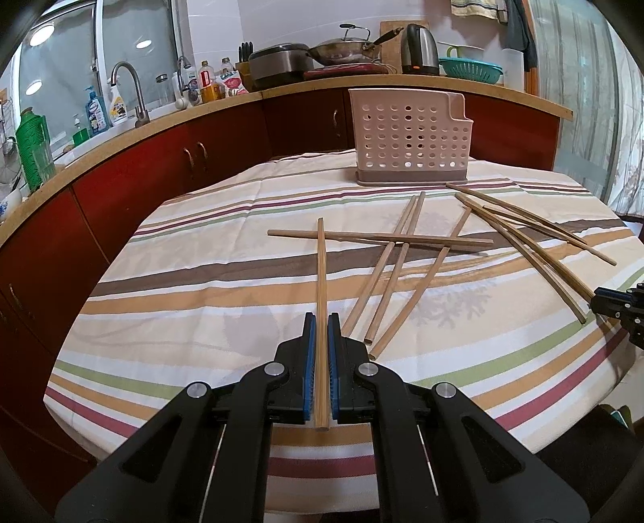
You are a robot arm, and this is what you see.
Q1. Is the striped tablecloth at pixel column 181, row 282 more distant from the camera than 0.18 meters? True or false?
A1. True.

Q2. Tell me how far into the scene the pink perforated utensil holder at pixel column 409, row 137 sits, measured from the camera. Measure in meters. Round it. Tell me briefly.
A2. Its depth is about 0.30 meters.

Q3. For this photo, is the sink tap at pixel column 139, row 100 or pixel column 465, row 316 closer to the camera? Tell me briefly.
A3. The closer one is pixel column 465, row 316.

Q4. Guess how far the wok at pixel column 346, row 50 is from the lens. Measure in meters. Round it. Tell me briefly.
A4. Somewhere near 0.73 meters.

